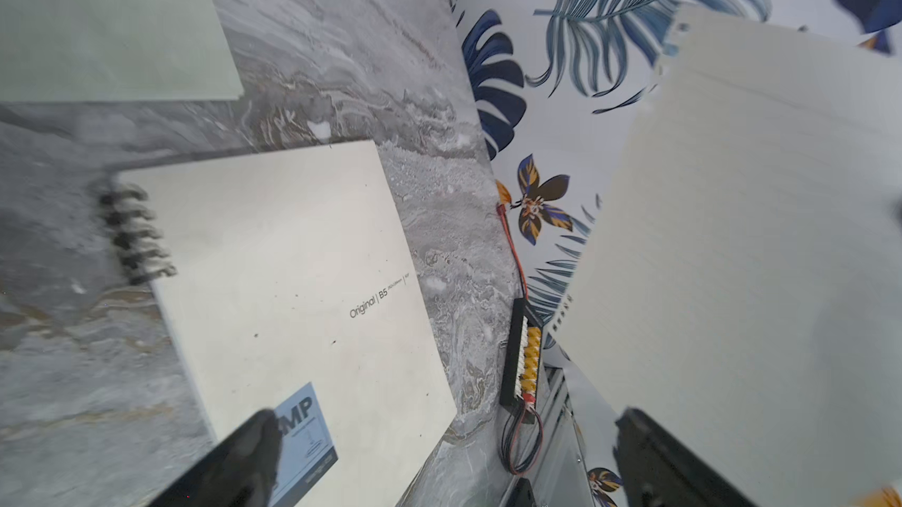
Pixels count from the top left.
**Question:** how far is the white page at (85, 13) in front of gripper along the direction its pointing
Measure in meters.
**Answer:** 0.141 m

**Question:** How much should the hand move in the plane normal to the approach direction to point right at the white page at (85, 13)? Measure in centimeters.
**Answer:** 18.4 cm left / 9.9 cm up

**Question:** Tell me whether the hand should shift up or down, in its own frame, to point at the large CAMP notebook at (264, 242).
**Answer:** down

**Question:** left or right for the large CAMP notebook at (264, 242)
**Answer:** left

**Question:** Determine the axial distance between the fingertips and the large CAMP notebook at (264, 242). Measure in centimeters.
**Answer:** 14.0 cm

